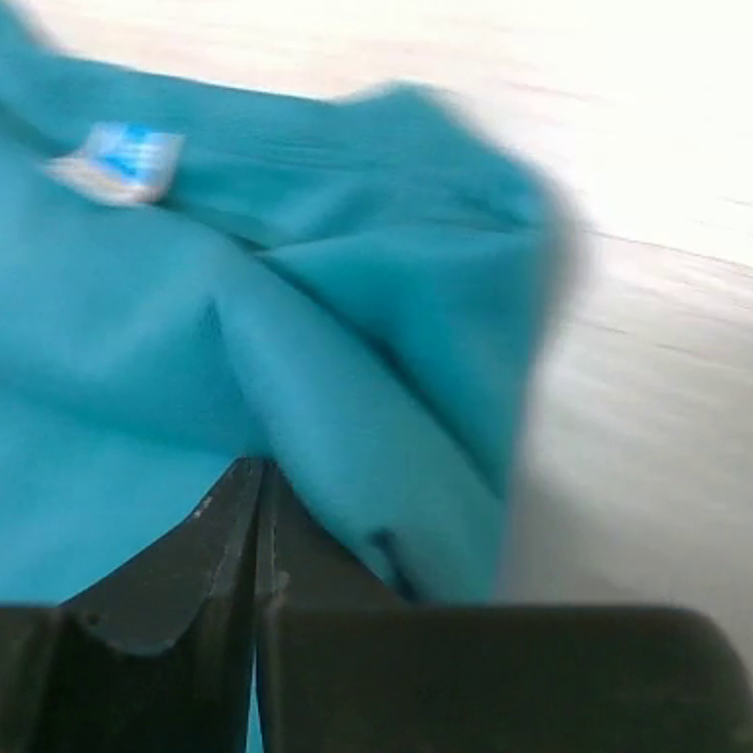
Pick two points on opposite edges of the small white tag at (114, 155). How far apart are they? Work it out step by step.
Physical size ≈ 1.8 cm
Edge pixels: (102, 200), (123, 123)
Size in pixels = √((123 − 102)² + (200 − 123)²) = 80 px
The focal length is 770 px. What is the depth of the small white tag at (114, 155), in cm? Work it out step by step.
Distance from the camera = focal length × physical size / size in pixels = 770 × 1.8 / 80 = 17.3 cm
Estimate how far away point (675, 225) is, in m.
0.11
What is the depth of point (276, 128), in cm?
14.9
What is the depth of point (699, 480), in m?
0.11
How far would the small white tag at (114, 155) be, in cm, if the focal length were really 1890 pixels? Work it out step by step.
Distance from the camera = focal length × physical size / size in pixels = 1890 × 1.8 / 80 = 42.5 cm
